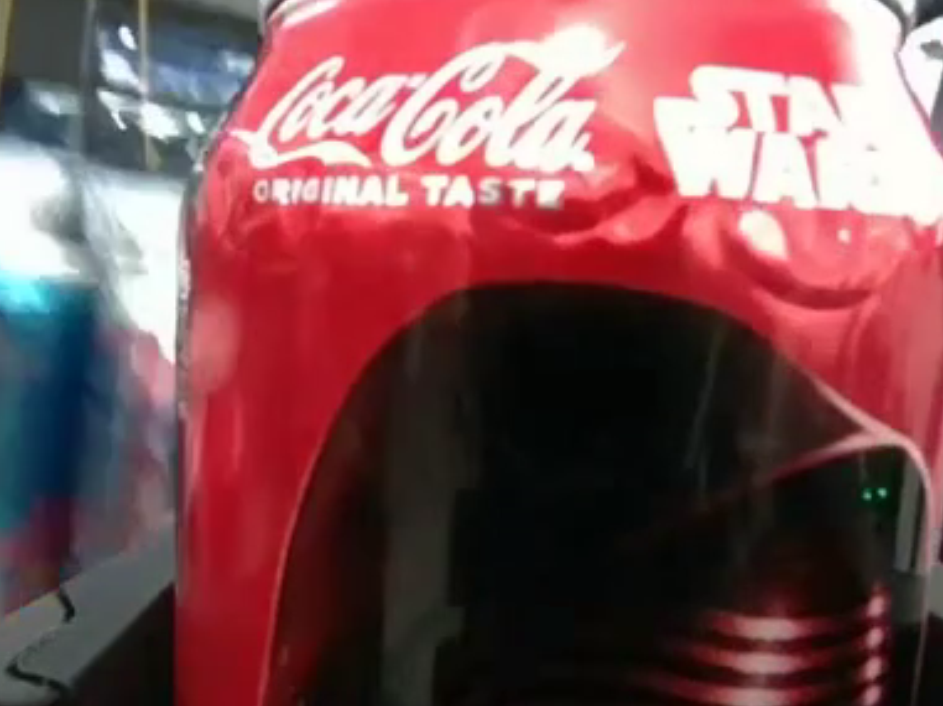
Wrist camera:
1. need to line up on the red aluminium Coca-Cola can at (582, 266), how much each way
right by 0.1 cm, up by 4.4 cm
